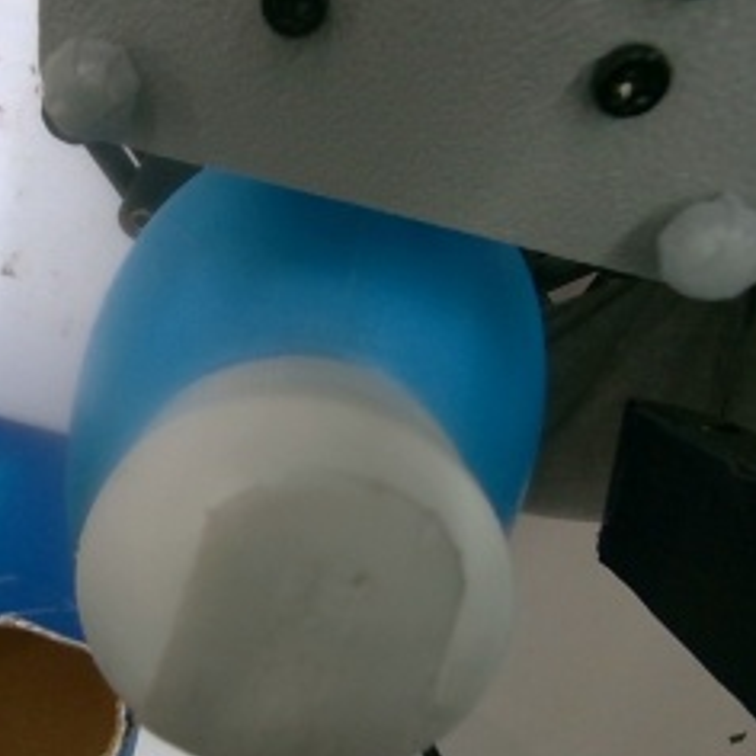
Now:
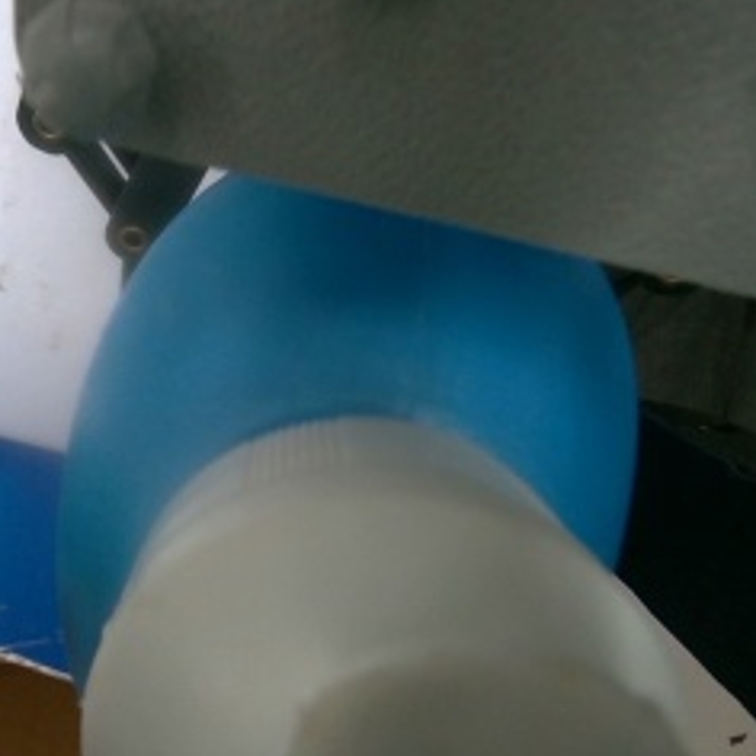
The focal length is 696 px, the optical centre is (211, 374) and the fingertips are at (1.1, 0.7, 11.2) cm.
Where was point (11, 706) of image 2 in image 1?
[19, 678]
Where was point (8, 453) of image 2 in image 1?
[15, 437]
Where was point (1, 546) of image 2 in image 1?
[9, 523]
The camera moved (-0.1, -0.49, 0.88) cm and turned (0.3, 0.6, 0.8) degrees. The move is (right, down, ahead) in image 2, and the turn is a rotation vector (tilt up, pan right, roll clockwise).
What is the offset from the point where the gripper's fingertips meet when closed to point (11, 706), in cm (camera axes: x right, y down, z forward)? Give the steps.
Match in image 1: (19, 678)
Lens distortion: small
With the camera's turn undone = (19, 678) rotated by (-0.3, -0.6, -0.8) degrees = (15, 686)
Disparity in y = 686 - 706 = -20 px
Pixels from centre = 686 - 374 = 312 px
Depth = (focal length × move down - pixels from centre × move ahead) / disparity = (696 × (-0.49) - 312 × 0.88) / (-20) = (-341.04 - 274.56) / (-20) = -615.6 / (-20) = 30.8 cm
Right of the camera ≈ -9.0 cm
Down from the camera ≈ 14.8 cm
From the fingertips = (right, down, depth) - fingertips = (-9.0, 14.8, 30.8) - (1.1, 0.7, 11.2) = (-10.1, 14.1, 19.6) cm
Between the fingers? no
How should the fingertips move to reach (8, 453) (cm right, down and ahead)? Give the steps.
Match in image 1: (15, 437)
Lens distortion: small
With the camera's turn undone = (15, 437) rotated by (-0.3, -0.6, -0.8) degrees = (8, 444)
Disparity in y = 444 - 453 = -9 px, too small to triangulate
Depth ≈ 35.0 cm
Right of the camera = (x - centre x) × depth / focal length = (8 - 211) × 35.0 / 696 = -10.2 cm
Down from the camera = (y - centre y) × depth / focal length = (453 - 374) × 35.0 / 696 = 4.0 cm
From the fingertips = (right, down, depth) - fingertips = (-10.2, 4.0, 35.0) - (1.1, 0.7, 11.2) = (-11.3, 3.3, 23.8) cm
Between the fingers? no
